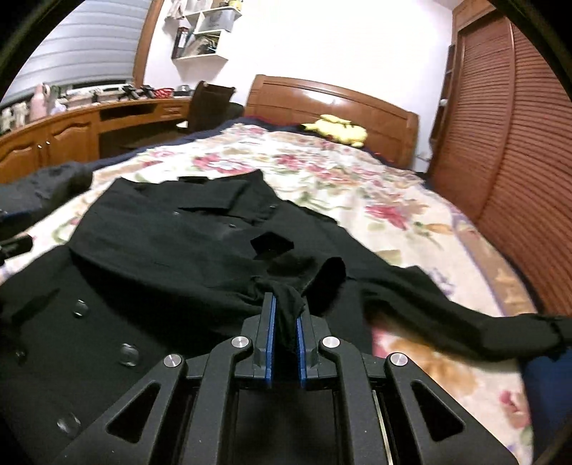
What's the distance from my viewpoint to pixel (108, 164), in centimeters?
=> 40.5
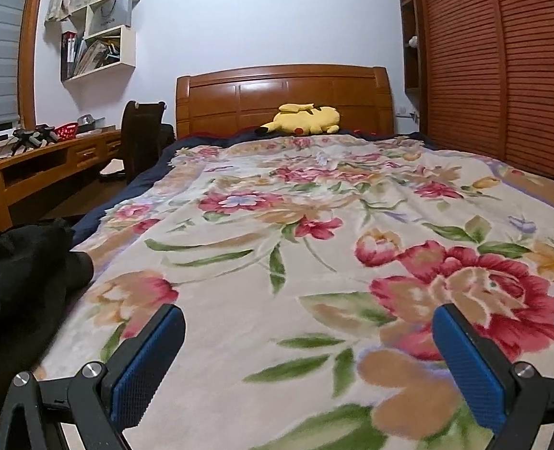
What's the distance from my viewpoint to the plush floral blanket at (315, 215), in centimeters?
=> 58.8
